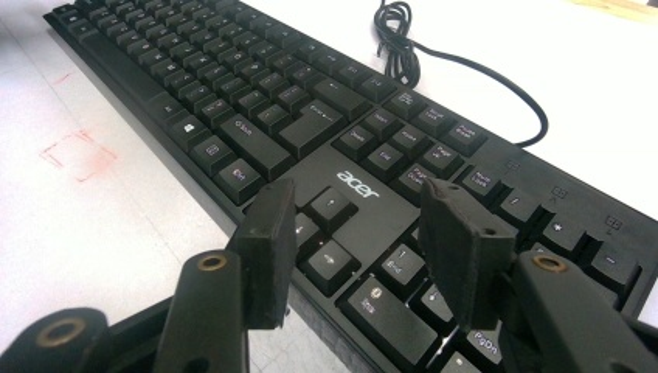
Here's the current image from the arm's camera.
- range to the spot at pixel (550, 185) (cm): 15.5
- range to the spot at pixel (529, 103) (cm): 16.7
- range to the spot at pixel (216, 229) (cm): 16.7
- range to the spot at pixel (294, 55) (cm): 22.6
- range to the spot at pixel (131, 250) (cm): 16.0
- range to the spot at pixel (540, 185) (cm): 15.5
